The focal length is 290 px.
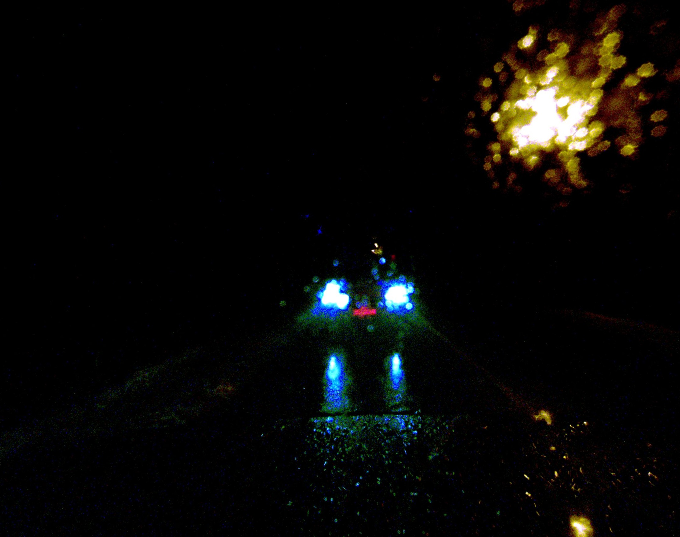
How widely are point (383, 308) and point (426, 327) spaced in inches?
65.0

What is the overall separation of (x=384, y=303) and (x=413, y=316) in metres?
2.83

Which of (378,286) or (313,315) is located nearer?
(378,286)

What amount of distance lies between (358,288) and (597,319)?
6981 mm

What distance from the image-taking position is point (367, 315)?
243 inches

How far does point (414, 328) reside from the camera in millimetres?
7108

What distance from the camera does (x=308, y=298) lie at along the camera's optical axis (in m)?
14.6

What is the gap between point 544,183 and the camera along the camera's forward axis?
11.1 m

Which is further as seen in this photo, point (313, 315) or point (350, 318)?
point (313, 315)

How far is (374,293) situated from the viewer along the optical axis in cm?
648

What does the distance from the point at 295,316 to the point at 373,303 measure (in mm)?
3972

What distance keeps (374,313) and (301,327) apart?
98.1 inches

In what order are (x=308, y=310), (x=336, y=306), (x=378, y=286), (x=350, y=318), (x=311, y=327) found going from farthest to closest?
(x=308, y=310) > (x=311, y=327) > (x=378, y=286) > (x=336, y=306) > (x=350, y=318)

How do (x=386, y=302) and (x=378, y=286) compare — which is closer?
(x=386, y=302)

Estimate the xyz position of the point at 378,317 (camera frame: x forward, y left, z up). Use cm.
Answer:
(621, -83, -108)

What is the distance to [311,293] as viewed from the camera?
1657 centimetres

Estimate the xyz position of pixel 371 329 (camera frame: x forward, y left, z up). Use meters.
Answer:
(6.24, -0.68, -1.33)

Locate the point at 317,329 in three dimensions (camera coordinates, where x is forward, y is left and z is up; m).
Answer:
(7.59, 0.59, -1.60)

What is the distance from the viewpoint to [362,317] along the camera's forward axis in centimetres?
616

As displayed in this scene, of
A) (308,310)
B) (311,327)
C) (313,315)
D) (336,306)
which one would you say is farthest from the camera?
(308,310)

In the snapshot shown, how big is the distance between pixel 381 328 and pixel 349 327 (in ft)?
4.26

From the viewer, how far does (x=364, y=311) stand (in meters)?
6.25

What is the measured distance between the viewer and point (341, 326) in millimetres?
6349
